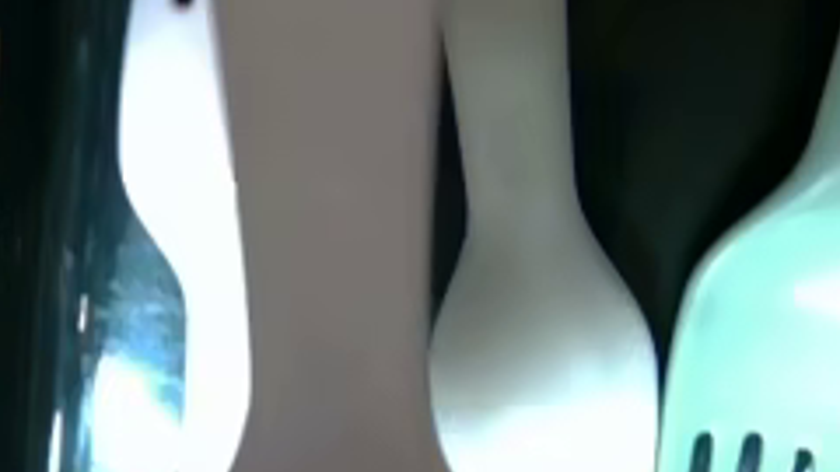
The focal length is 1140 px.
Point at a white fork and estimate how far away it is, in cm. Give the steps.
Location: (180, 183)
Endpoints: (126, 185), (233, 173)
Apparent span = √((233 - 126)² + (185 - 173)²) = 108 px
Real span ≈ 1.2 cm
Distance = focal length · real span / apparent span = 1140 · 1.2 / 108 = 12.7 cm
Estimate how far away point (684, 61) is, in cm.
12.4
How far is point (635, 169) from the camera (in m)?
0.129
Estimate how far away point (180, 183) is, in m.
0.118
